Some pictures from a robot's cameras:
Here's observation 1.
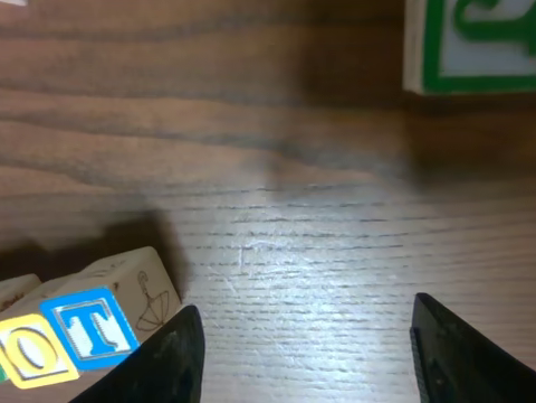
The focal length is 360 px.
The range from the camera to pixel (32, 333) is 13.3 centimetres.
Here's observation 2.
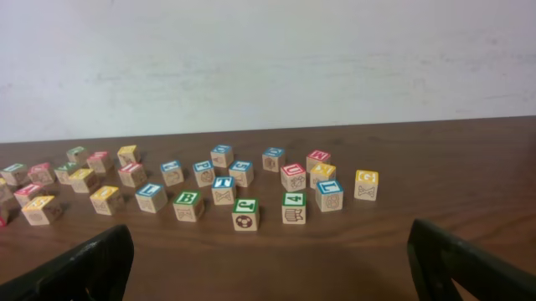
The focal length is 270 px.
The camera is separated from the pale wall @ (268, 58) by 55.9 centimetres.
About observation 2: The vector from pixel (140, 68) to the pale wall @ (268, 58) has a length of 27.7 centimetres.
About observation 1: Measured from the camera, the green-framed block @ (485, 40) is 7.7 centimetres away.
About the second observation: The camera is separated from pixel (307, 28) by 52.8 centimetres.
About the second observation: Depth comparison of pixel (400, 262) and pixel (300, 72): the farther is pixel (300, 72).
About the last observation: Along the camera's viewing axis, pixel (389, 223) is 34.0 centimetres out.
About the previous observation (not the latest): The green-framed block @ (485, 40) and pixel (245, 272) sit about 11.0 centimetres from each other.
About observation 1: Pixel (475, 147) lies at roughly 11.2 centimetres from the camera.
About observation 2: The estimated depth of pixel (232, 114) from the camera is 62.1 centimetres.
